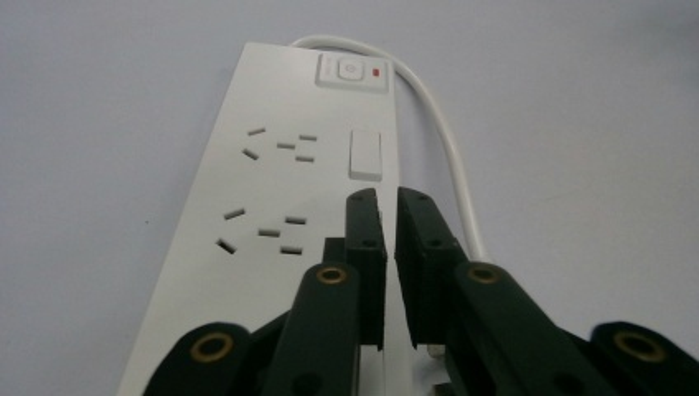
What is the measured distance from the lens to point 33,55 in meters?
0.208

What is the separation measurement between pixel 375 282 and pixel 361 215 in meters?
0.019

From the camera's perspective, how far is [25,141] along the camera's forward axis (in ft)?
0.565

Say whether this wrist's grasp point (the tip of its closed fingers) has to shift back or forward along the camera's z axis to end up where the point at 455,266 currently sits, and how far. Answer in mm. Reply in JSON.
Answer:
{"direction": "back", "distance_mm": 37}

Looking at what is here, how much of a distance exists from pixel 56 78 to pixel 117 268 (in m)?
0.133

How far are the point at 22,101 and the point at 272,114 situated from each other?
0.138 metres

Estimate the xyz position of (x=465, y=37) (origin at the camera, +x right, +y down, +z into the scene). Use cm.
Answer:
(9.1, -12.4, 27.4)

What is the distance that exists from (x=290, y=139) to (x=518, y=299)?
0.119 m

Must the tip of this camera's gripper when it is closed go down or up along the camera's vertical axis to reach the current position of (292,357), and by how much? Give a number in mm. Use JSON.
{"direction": "down", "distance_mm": 17}

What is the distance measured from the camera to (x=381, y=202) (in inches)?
5.52

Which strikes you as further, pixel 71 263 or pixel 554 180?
pixel 554 180

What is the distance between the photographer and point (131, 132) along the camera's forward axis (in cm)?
18.3

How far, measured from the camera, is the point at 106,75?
0.674 ft

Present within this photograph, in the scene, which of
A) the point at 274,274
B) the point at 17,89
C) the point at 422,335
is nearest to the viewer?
the point at 422,335

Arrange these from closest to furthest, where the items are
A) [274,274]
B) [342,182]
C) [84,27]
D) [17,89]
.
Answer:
[274,274] → [342,182] → [17,89] → [84,27]

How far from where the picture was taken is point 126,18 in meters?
0.240

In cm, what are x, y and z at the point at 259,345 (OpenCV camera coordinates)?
(-1.6, 2.6, 6.3)

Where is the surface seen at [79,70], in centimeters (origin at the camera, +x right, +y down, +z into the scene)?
(-15.6, -7.4, 20.5)

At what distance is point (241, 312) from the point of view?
113mm

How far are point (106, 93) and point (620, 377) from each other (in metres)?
0.242

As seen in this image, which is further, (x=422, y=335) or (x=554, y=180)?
(x=554, y=180)

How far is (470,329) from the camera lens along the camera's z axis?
0.063 m

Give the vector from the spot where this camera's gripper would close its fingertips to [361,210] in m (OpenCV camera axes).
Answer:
(-0.007, -0.003, -0.021)

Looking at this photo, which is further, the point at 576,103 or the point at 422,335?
the point at 576,103

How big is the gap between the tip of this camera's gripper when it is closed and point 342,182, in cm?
4.0

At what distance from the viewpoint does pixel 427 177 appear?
186 millimetres

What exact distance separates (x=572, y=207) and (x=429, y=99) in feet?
0.316
